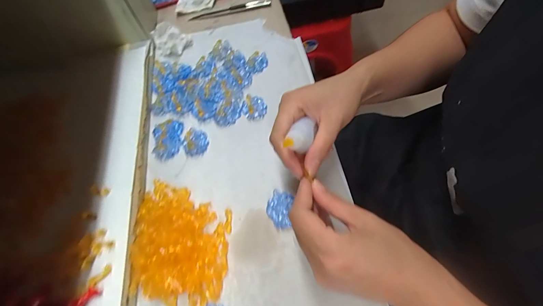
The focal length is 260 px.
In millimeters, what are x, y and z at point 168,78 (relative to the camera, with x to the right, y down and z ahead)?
(-148, -107, 377)

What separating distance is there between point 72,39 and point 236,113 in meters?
0.331

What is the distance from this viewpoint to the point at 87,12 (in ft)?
1.334

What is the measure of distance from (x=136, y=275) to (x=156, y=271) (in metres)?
0.021

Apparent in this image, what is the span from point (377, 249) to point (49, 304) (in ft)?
0.873

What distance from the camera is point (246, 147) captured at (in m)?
0.313

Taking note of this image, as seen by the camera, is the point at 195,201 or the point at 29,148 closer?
the point at 195,201

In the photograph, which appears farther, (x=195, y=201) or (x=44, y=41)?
(x=44, y=41)

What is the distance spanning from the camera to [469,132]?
226 millimetres

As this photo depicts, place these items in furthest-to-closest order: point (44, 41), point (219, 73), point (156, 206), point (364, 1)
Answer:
point (364, 1) → point (44, 41) → point (219, 73) → point (156, 206)

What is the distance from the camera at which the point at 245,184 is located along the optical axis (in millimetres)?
289

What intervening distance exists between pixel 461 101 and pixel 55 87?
542 mm

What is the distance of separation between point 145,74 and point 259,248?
0.284 metres

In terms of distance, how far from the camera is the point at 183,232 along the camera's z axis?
0.814 ft

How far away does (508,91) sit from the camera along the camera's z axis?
0.652ft

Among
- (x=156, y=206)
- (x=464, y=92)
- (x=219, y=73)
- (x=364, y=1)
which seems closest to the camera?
(x=464, y=92)

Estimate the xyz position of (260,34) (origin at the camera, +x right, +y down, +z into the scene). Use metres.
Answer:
(-0.017, -0.183, 0.407)

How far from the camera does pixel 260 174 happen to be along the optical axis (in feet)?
0.962

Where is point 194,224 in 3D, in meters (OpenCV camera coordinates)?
(-0.075, 0.069, 0.254)

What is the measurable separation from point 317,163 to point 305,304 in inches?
4.79

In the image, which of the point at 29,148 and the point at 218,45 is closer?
the point at 29,148

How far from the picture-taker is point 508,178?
0.618 feet

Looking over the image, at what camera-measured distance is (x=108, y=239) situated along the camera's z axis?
0.253m
